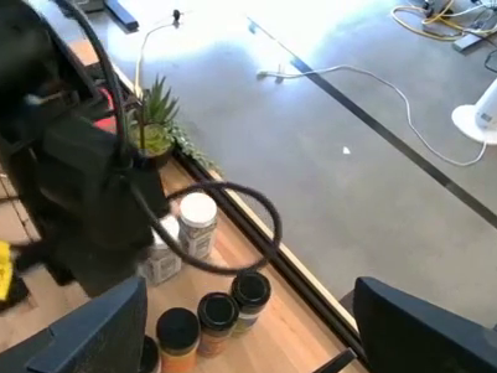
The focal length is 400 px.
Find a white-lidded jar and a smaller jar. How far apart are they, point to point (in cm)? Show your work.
White-lidded jar: at (164, 262), depth ≈ 49.6 cm
Smaller jar: at (197, 205), depth ≈ 49.3 cm
Gap across the image ≈ 8.1 cm
Depth gap = 49.6 - 49.3 = 0.3 cm
Total distance = √(gap across the image² + depth gap²) = √(8.1² + 0.3²) = 8.1 cm
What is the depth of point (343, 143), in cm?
199.7
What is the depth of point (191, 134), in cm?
192.9
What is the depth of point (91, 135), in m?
0.244
